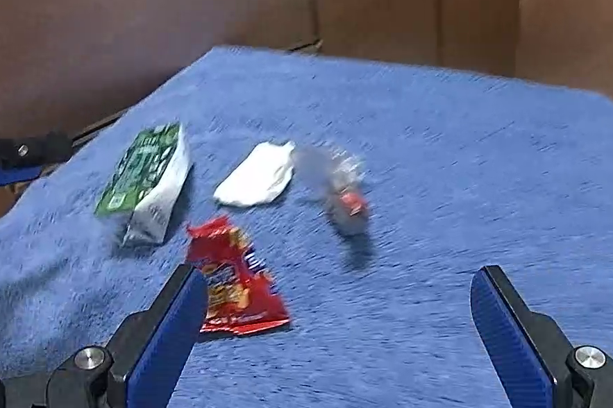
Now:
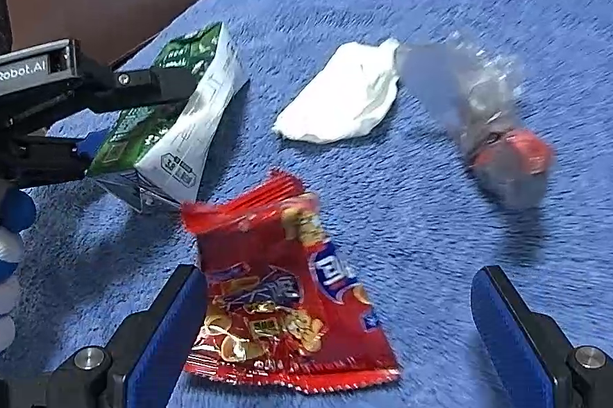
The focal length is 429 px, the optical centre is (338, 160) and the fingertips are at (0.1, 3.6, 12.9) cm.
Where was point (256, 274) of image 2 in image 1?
[215, 263]
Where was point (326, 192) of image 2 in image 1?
[247, 233]
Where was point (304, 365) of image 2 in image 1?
[239, 318]
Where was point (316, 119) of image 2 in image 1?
[240, 191]
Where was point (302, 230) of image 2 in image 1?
[239, 240]
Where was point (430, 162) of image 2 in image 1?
[308, 216]
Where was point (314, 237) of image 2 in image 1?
[244, 243]
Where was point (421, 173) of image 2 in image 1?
[303, 223]
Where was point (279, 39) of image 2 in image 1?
[214, 135]
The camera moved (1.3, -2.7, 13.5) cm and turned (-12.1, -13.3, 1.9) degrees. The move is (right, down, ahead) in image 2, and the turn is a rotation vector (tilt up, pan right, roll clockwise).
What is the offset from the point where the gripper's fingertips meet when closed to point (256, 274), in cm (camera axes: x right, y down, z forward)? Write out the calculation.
Same point in image 1: (215, 263)
Lens distortion: small
With the camera's turn undone = (215, 263) rotated by (12.1, 13.3, -1.9) degrees = (322, 170)
Disparity in y = 170 - 274 = -104 px
Pixels from centre = 170 - 160 = 10 px
Depth = (focal length * move down - pixels from centre * move ahead) / disparity = (429 * (-2.7) - 10 * 13.5) / (-104) = (-1158.3 - 135) / (-104) = -1293.3 / (-104) = 12.4 cm
Right of the camera = (x - centre x) * depth / focal length = (256 - 338) * 12.4 / 429 = -2.4 cm
Down from the camera = (y - centre y) * depth / focal length = (274 - 160) * 12.4 / 429 = 3.3 cm
From the fingertips = (right, down, depth) - fingertips = (-2.4, 3.3, 12.4) - (0.1, 3.6, 12.9) = (-2.5, -0.3, -0.5) cm
Between the fingers? maybe
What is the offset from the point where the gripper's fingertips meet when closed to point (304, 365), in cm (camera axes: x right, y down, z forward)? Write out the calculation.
Same point in image 1: (239, 318)
Lens distortion: noticeable, but triangulation still works here
With the camera's turn undone = (239, 318) rotated by (12.1, 13.3, -1.9) degrees = (346, 220)
Disparity in y = 220 - 365 = -145 px
Pixels from centre = 220 - 160 = 60 px
Depth = (focal length * move down - pixels from centre * move ahead) / disparity = (429 * (-2.7) - 60 * 13.5) / (-145) = (-1158.3 - 810) / (-145) = -1968.3 / (-145) = 13.6 cm
Right of the camera: about -1.2 cm
Down from the camera: about 7.1 cm
From the fingertips = (right, down, depth) - fingertips = (-1.2, 7.1, 13.6) - (0.1, 3.6, 12.9) = (-1.3, 3.5, 0.7) cm
Between the fingers? no
